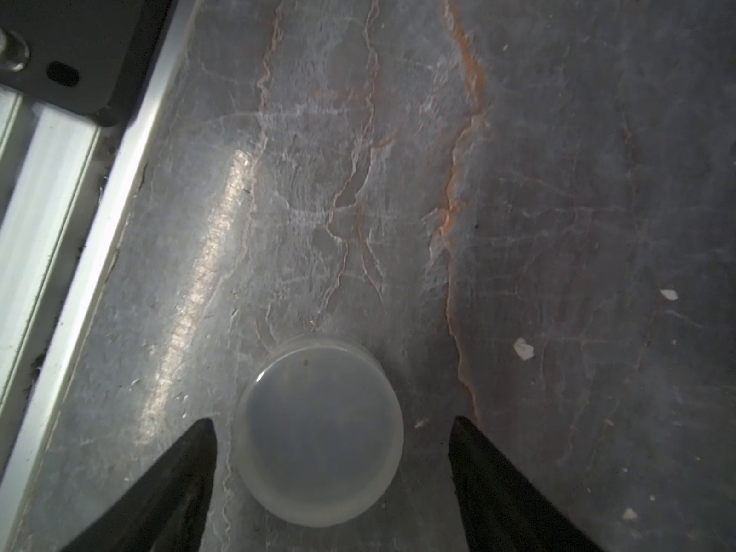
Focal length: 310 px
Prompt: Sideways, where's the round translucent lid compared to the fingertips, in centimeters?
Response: 0.7 centimeters to the left

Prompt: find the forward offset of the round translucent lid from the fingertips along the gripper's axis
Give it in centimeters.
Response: 1.4 centimeters

